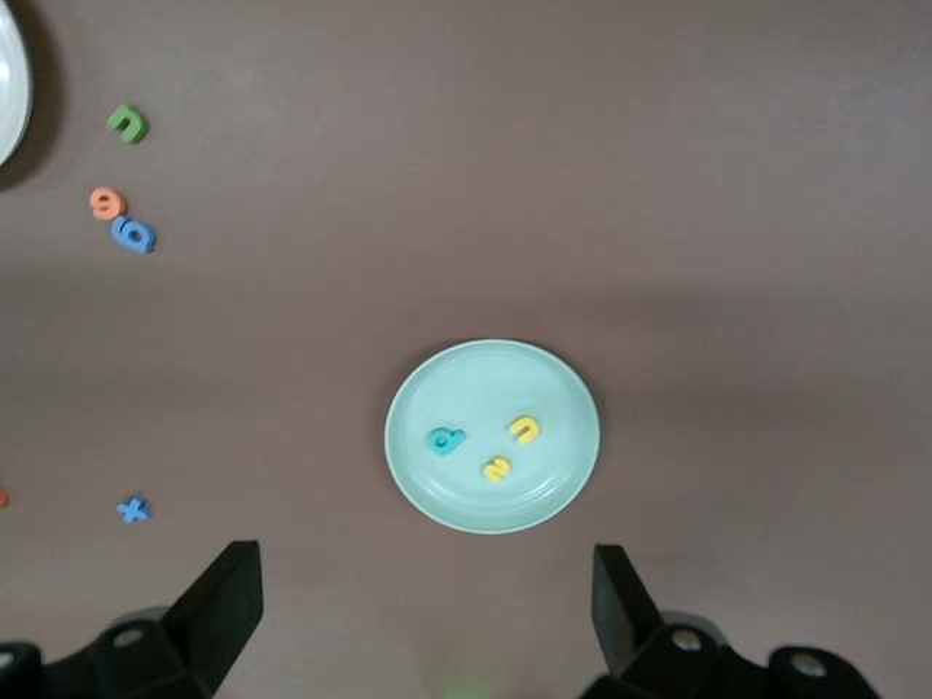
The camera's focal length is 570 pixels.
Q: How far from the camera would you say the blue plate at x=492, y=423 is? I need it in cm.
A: 54.0 centimetres.
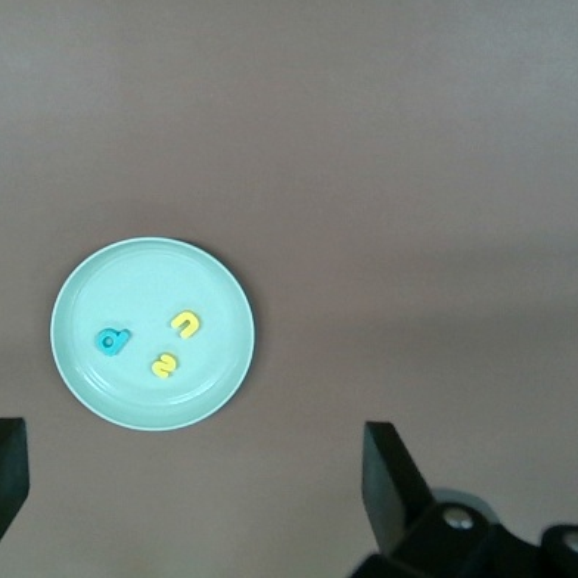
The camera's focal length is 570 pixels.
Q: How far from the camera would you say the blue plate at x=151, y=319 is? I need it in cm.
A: 57.5 centimetres.
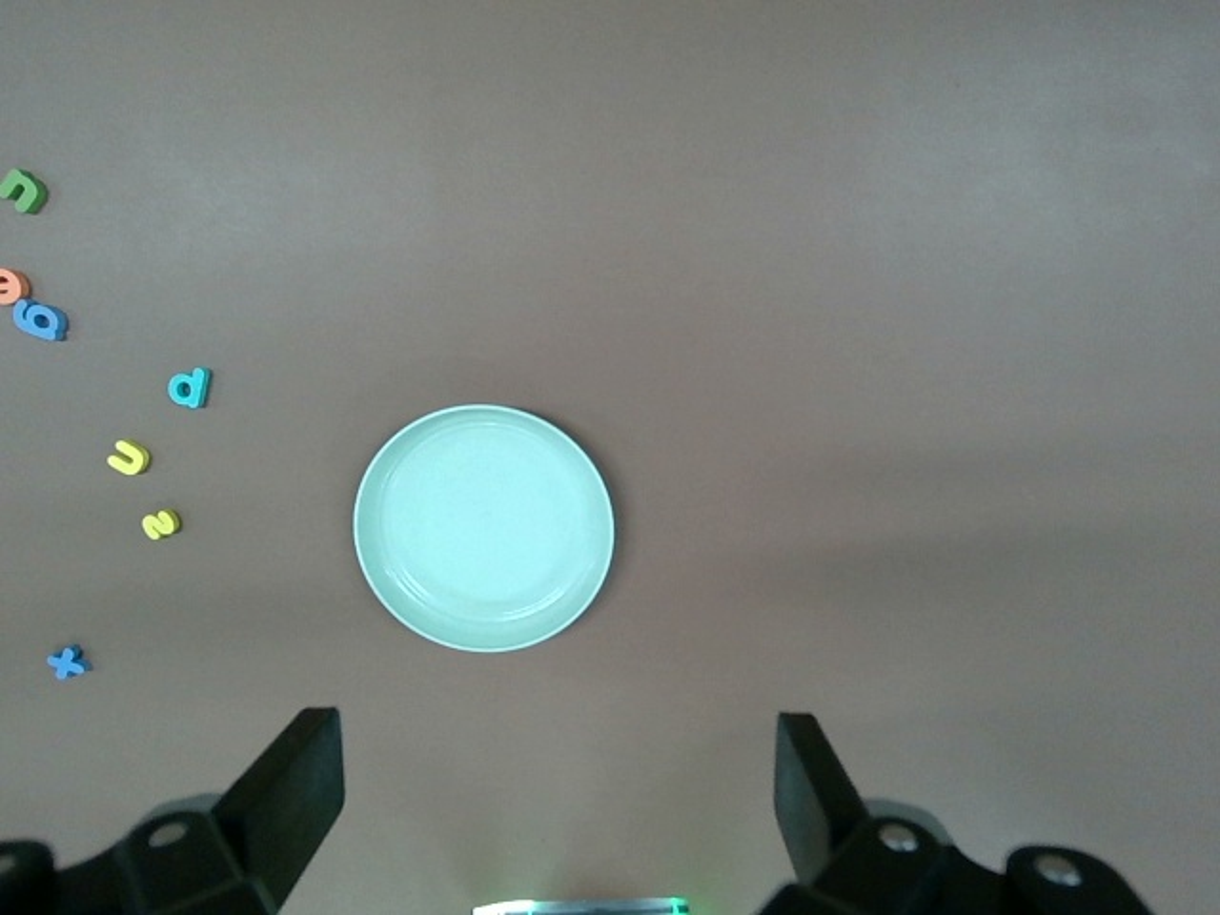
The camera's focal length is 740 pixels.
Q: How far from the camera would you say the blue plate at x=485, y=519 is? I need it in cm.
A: 58.3 centimetres.
